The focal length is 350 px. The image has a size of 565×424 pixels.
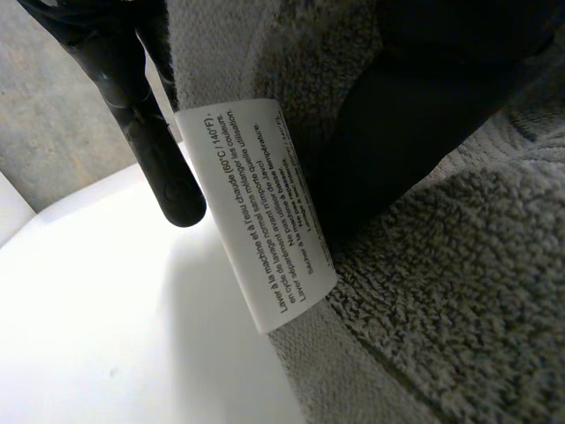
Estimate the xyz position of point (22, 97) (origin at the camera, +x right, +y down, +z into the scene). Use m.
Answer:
(-0.350, -0.158, 0.461)

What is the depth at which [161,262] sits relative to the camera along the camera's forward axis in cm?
19.4

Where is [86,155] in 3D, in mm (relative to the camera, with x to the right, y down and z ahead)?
(-289, -87, 507)

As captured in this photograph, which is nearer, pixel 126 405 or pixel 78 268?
pixel 126 405

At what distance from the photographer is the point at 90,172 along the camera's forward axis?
0.518 m

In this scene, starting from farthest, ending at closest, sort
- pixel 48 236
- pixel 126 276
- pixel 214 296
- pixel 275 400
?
pixel 48 236
pixel 126 276
pixel 214 296
pixel 275 400

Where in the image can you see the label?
(257, 212)

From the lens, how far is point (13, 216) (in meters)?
0.456

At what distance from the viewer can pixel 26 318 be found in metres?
0.204

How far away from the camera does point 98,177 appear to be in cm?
52.3

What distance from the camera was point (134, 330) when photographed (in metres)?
0.147

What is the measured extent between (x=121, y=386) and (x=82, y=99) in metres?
0.475

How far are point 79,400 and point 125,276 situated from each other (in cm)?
8.1

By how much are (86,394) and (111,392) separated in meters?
0.012

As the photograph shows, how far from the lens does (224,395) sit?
0.332ft

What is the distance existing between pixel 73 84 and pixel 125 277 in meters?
0.398

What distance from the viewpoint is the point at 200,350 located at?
4.76 inches

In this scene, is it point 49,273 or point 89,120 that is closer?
point 49,273
